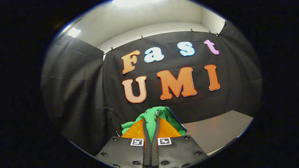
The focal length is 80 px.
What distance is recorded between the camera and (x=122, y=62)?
92.5 centimetres

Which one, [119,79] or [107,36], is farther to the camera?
[107,36]

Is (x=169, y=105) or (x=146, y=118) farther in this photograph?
(x=169, y=105)

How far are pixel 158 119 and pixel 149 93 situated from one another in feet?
2.155

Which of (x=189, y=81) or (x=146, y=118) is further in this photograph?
(x=189, y=81)

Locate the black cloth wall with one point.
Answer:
[77,98]

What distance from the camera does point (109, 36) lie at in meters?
1.282

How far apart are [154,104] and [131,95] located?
28.4 cm

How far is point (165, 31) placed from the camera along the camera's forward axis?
39.47 inches

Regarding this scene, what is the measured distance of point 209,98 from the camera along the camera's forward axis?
599 mm

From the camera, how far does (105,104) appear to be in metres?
0.803

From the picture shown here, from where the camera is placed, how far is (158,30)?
104.2cm

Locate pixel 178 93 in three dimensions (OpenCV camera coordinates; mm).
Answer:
(256, 98, 695)

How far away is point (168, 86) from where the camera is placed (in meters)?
0.730

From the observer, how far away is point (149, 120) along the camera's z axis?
0.113 metres

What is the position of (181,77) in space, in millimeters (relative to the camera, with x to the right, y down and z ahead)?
(292, -80, 704)

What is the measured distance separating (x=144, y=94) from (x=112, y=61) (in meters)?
0.749

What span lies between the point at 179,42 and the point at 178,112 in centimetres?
95.2
